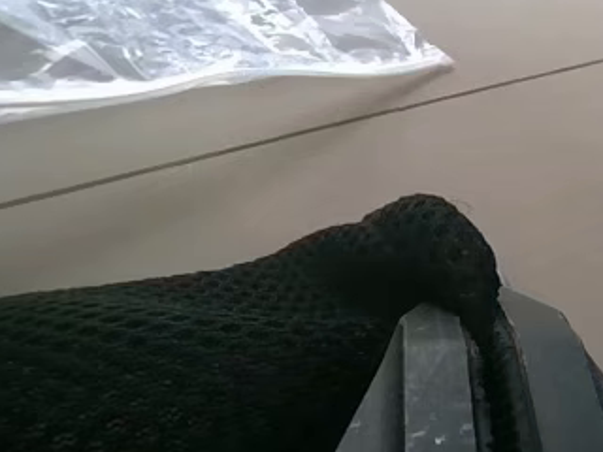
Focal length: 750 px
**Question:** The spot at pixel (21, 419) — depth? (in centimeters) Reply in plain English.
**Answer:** The estimated depth of the spot at pixel (21, 419) from the camera is 8.5 centimeters.

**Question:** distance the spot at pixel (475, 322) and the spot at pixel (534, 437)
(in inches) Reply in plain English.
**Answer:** The Euclidean distance from the spot at pixel (475, 322) to the spot at pixel (534, 437) measures 0.7 inches.

